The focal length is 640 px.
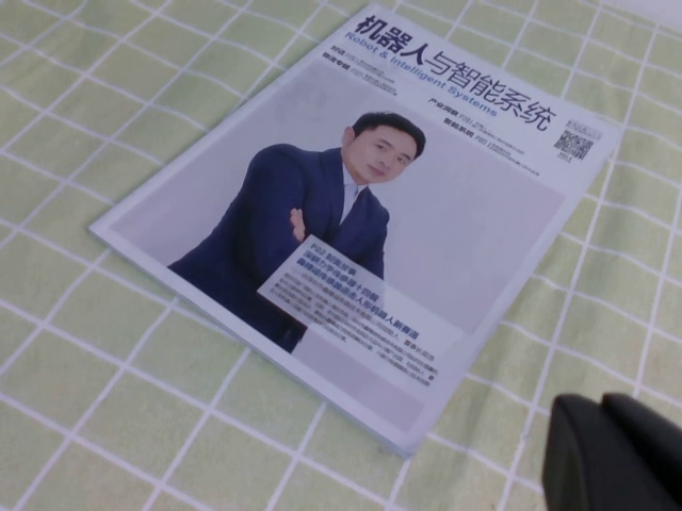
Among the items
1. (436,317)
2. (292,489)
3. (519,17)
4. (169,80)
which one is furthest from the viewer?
(519,17)

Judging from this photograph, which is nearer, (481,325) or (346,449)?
(346,449)

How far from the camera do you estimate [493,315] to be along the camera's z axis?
1.195ft

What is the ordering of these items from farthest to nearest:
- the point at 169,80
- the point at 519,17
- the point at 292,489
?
the point at 519,17 → the point at 169,80 → the point at 292,489

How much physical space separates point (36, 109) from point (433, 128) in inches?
10.03

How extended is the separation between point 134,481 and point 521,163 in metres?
0.302

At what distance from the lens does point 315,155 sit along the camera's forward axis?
0.413 meters

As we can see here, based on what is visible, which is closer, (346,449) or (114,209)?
(346,449)

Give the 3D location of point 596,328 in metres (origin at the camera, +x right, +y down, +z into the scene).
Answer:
(0.145, 0.033, 0.367)

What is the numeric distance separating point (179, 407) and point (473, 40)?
34.9 centimetres

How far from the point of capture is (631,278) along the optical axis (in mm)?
388

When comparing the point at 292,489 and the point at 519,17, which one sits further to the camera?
the point at 519,17

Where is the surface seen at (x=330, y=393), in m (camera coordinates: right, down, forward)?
(-0.004, 0.063, 0.329)

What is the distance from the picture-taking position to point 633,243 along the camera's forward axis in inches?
15.86

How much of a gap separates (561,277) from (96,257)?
0.266 metres

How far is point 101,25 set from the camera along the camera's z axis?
45.8 cm

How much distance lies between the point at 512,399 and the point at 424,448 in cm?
5.6

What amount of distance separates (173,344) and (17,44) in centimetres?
25.4

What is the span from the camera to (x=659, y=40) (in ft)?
1.688

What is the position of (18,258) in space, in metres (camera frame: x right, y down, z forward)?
(-0.172, -0.006, 0.352)

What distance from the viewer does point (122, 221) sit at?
1.216ft

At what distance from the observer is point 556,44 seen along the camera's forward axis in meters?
0.500

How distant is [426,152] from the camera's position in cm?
42.5
